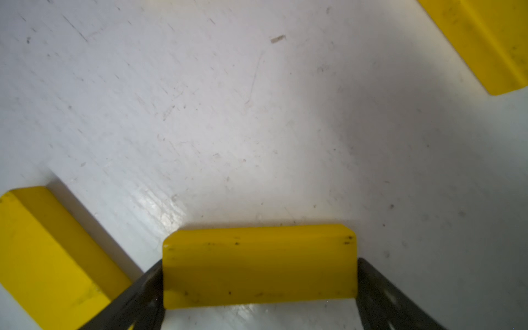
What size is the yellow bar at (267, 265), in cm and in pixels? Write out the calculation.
Physical size ≈ 9.0 cm
Edges: (163, 269), (356, 262)
Size in pixels = sqrt((356 - 163)^2 + (269 - 262)^2) = 193 px
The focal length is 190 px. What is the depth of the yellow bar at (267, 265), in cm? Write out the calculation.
Distance = focal length * physical size / size in pixels = 190 * 9.0 / 193 = 8.9 cm
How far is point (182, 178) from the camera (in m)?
0.097
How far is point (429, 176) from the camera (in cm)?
10.4
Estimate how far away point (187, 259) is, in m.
0.084
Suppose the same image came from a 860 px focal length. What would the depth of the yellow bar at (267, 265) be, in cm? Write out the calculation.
Distance = focal length * physical size / size in pixels = 860 * 9.0 / 193 = 40.1 cm
